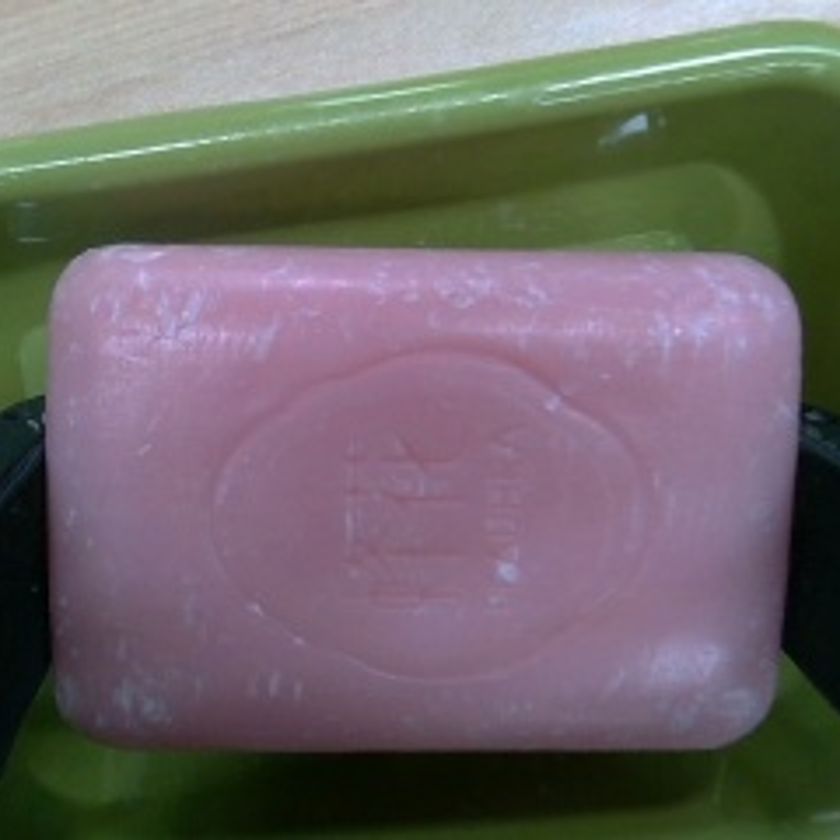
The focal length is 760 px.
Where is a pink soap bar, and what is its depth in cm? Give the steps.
Pixel: (421, 463)
Edge pixels: (50, 497), (789, 497)
Apparent size = 789 - 50 = 739 px
Physical size ≈ 7.1 cm
Depth = focal length · physical size / apparent size = 760 · 7.1 / 739 = 7.3 cm
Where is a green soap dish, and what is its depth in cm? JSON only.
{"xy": [761, 141], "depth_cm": 8.8}
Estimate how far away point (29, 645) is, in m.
0.075
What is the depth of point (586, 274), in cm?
6.9
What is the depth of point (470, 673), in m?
0.072
